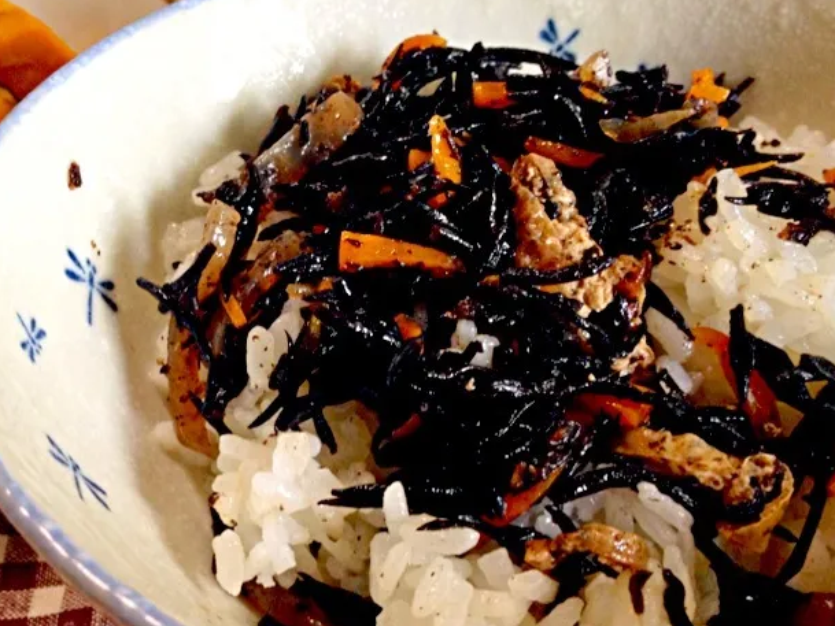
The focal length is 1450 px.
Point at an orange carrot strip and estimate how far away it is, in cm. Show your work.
Location: (392, 255)
Opposite edges: (340, 248), (462, 265)
Size in pixels = √((462 − 340)² + (265 − 248)²) = 123 px
Physical size ≈ 1.8 cm
Depth = focal length × physical size ÷ size in pixels = 1450 × 1.8 ÷ 123 = 21.2 cm
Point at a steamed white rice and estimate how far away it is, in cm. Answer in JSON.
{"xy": [505, 607], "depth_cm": 19.3}
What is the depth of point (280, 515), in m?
0.203
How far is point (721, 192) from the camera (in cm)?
22.5
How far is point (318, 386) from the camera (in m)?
0.215
